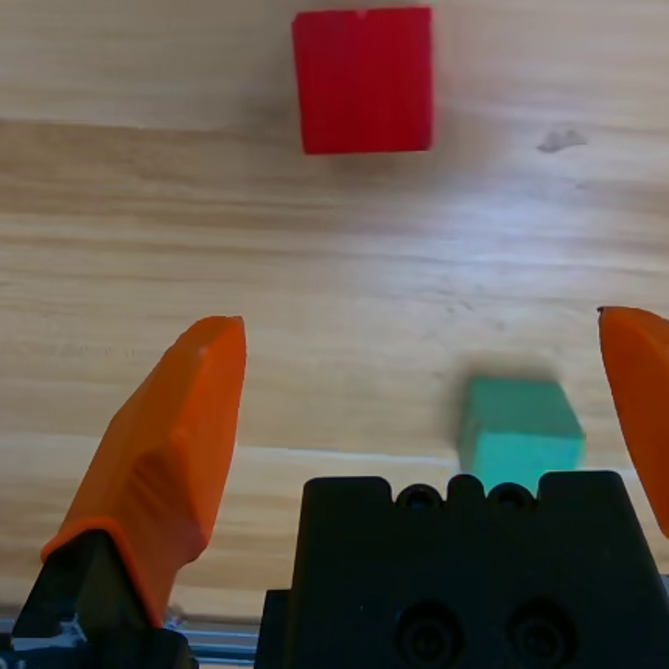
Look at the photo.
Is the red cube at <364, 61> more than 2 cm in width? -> Yes.
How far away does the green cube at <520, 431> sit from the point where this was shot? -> Approx. 22.8 cm.
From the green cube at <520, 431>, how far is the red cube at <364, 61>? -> Approx. 14.0 cm.
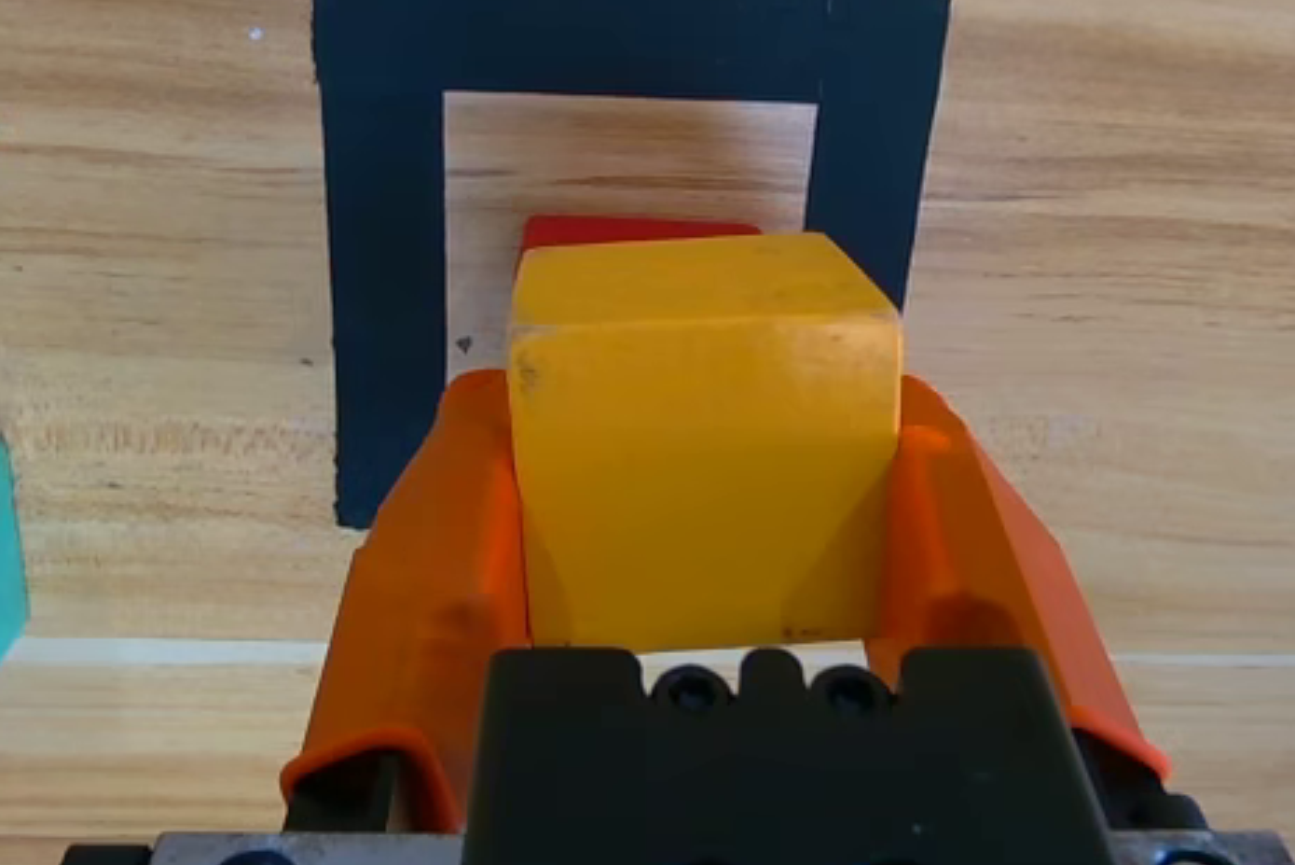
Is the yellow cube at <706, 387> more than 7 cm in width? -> No.
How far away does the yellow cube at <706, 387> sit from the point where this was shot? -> Approx. 11.3 cm.
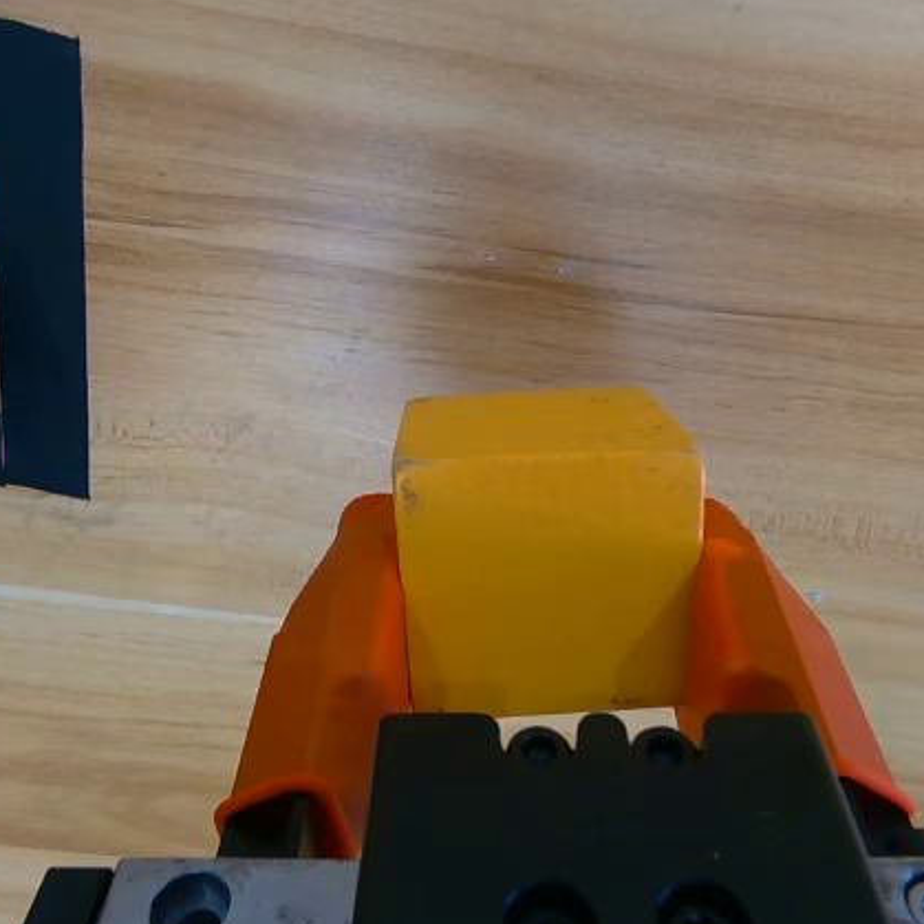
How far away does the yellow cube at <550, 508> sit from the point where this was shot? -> Approx. 11.3 cm.
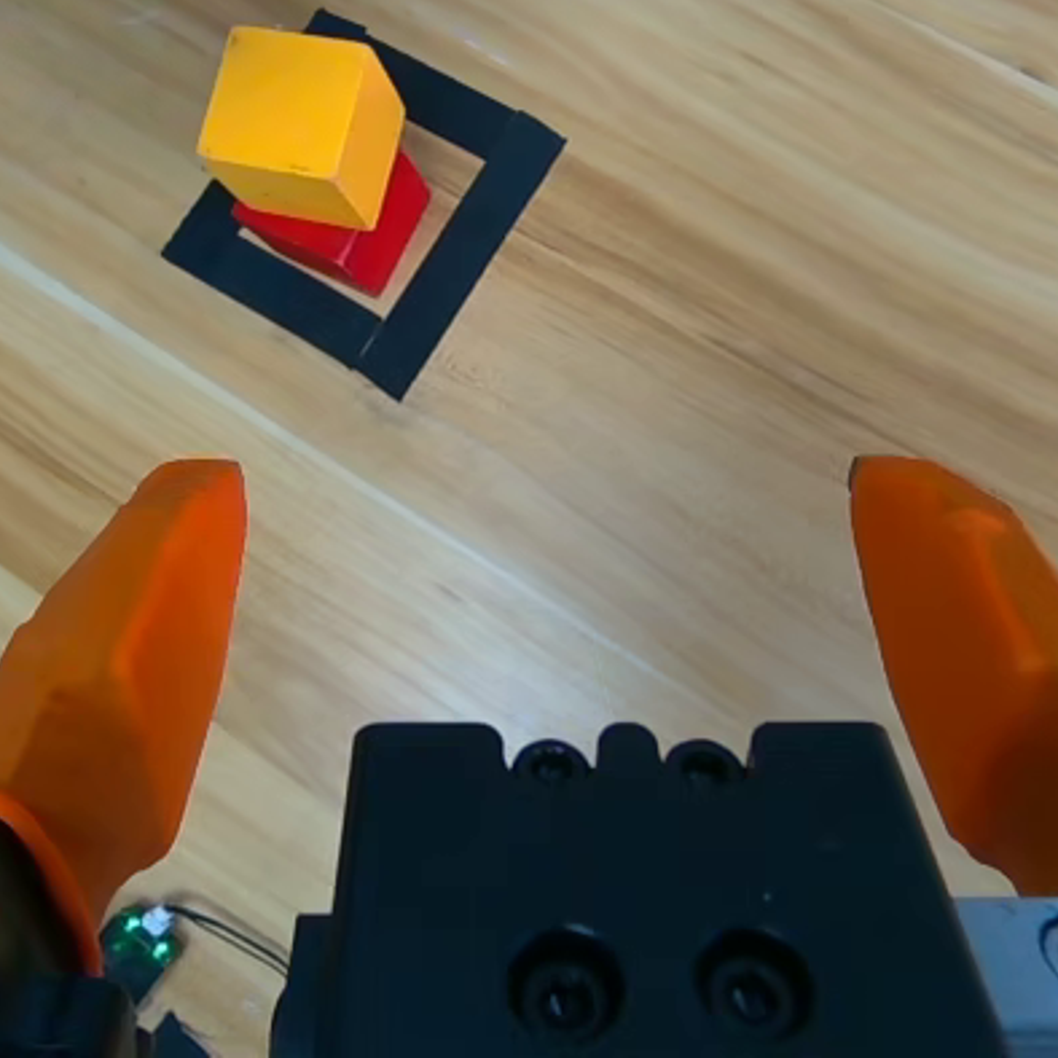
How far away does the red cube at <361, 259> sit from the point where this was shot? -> Approx. 32.6 cm.
